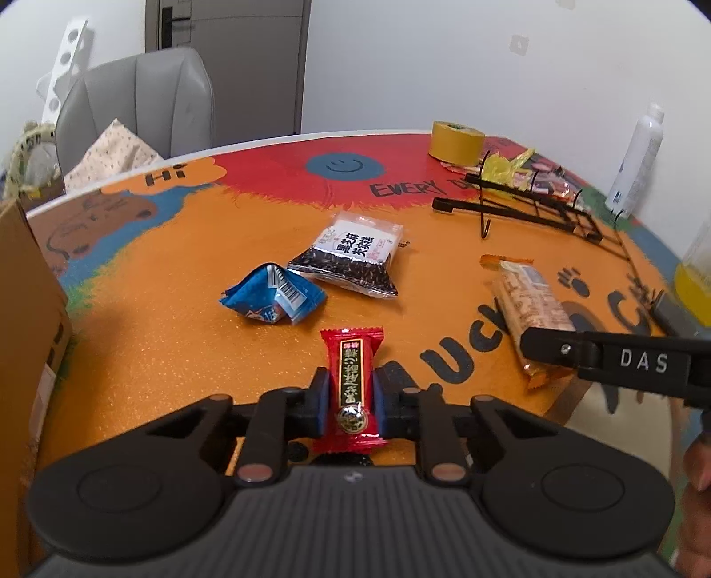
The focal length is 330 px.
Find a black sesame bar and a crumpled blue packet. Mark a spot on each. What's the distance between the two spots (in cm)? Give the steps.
Black sesame bar: at (351, 258), depth ≈ 20.6 cm
Crumpled blue packet: at (273, 300), depth ≈ 18.7 cm
Gap across the image ≈ 5.2 cm
Depth gap = 20.6 - 18.7 = 1.9 cm
Distance = √(gap across the image² + depth gap²) = √(5.2² + 1.9²) = 5.5 cm
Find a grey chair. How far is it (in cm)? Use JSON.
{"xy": [138, 102], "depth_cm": 66.2}
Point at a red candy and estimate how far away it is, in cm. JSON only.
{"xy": [353, 383], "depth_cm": 13.9}
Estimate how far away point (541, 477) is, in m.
0.052
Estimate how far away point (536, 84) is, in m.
0.601
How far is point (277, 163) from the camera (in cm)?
37.6
